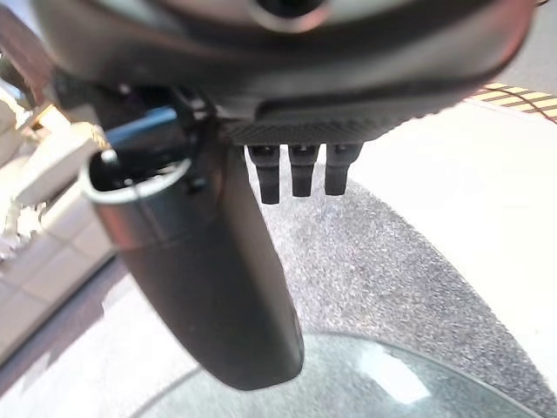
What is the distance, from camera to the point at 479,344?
390 millimetres

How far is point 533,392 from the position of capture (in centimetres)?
33.3

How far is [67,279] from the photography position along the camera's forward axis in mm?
1023

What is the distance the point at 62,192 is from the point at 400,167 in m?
1.145

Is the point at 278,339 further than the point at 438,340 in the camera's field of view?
No

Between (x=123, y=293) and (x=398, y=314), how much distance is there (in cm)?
91.1

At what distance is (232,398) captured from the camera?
21.5cm

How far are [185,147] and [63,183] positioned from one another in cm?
118.9

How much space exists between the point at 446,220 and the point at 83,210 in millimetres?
1116

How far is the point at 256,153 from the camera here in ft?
0.342

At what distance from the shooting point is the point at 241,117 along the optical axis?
59 millimetres

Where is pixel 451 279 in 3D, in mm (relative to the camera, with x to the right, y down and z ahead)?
(302, 106, 461)

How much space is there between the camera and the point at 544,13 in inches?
28.03

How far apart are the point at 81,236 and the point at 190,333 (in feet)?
3.766

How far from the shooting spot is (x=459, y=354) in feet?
1.291

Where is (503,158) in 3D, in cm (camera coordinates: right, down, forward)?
(46.9, -12.5, 54.9)

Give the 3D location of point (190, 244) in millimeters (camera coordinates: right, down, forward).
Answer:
(-22, 7, 66)

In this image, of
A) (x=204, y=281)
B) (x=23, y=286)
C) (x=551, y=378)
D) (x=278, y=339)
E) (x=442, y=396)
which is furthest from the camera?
(x=23, y=286)

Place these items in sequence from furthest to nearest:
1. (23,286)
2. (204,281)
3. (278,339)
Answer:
(23,286) → (278,339) → (204,281)

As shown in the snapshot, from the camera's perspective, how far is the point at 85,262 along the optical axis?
3.398 ft

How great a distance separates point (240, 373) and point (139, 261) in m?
0.052

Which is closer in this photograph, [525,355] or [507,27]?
[507,27]
